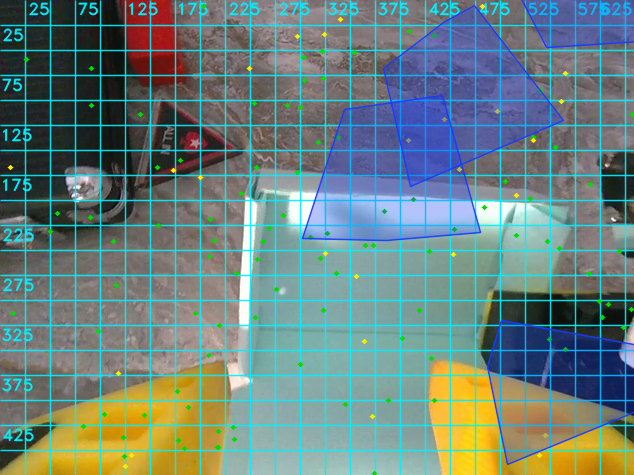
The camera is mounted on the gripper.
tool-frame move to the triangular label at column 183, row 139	9 cm to the left, then 2 cm up, then 18 cm forward
